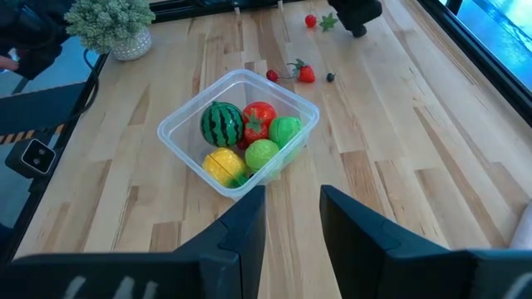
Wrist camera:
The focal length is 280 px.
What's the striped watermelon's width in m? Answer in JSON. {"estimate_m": 0.058}
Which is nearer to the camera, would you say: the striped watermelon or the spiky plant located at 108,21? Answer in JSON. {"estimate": "striped watermelon"}
